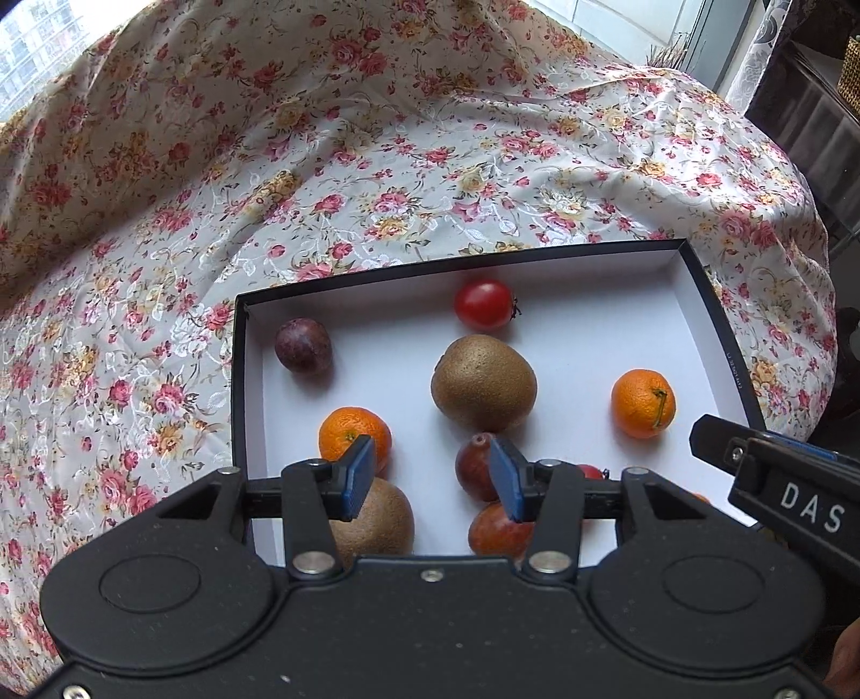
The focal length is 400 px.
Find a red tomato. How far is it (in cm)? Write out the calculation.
Pixel: (485, 304)
Endpoints: (455, 309), (514, 301)
Span in the image = √((514 - 455)² + (309 - 301)²) = 60 px
Physical span ≈ 3.7 cm
Depth = focal length · physical span / span in the image = 400 · 3.7 / 60 = 24.7 cm
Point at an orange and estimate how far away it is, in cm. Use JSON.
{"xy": [643, 399], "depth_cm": 21.0}
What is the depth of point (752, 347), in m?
0.26
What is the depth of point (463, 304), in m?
0.25
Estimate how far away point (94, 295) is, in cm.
27.9
